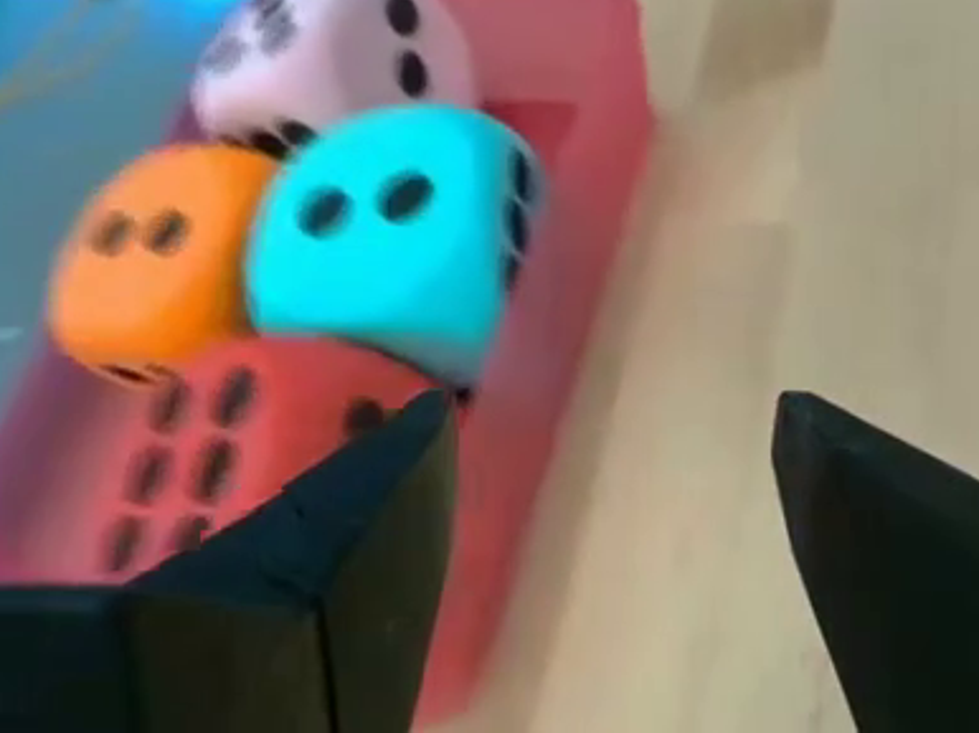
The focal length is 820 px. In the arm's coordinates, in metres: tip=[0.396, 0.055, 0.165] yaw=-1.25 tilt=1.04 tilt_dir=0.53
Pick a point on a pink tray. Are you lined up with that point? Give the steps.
Pink tray: pixel (589, 24)
Where the gripper would land if it went straight down: (760, 675)
Offset right in the image ≈ -0.019 m
Offset up in the image ≈ 0.211 m
Image right, in the arm's axes = (cos(yaw), sin(yaw)) = (cos(-1.25), sin(-1.25)) = (0.315, -0.949)
Image up, in the arm's axes = (-sin(yaw), cos(yaw)) = (0.949, 0.315)
Move = offset right · image right + offset up · image up = -0.019 · (0.315, -0.949) + 0.211 · (0.949, 0.315) = (0.194, 0.084) m
New position = tip + move = (0.396, 0.055) + (0.194, 0.084) = (0.590, 0.139) m
Distance to move = √(0.194² + 0.084²) = 0.211 m
Lined up (within 0.02 m)? 0.211 ≥ 0.02, so no
